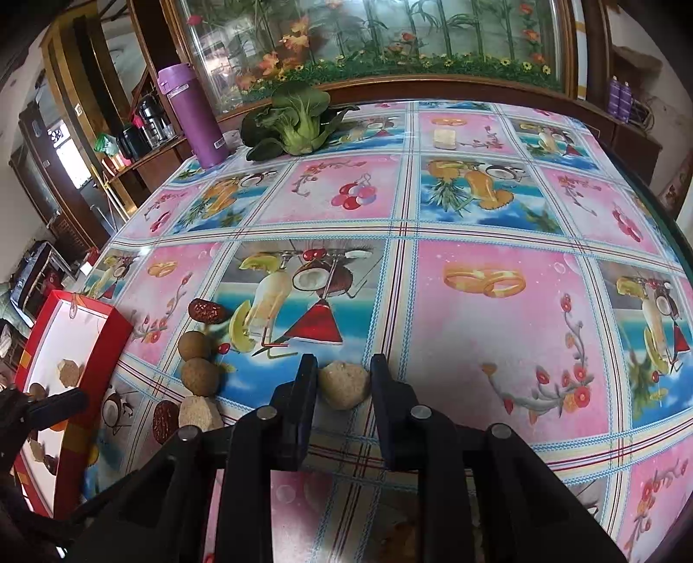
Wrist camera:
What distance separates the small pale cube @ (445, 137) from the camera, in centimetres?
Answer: approx. 25.0 centimetres
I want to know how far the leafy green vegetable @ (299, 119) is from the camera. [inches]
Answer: approx. 11.1 inches
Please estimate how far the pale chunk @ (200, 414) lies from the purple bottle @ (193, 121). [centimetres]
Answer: approx. 46.1 centimetres
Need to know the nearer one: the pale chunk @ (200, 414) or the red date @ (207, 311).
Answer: the pale chunk
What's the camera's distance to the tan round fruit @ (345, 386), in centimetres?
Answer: approx. 11.4 centimetres
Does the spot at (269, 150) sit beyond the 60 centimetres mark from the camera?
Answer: nope
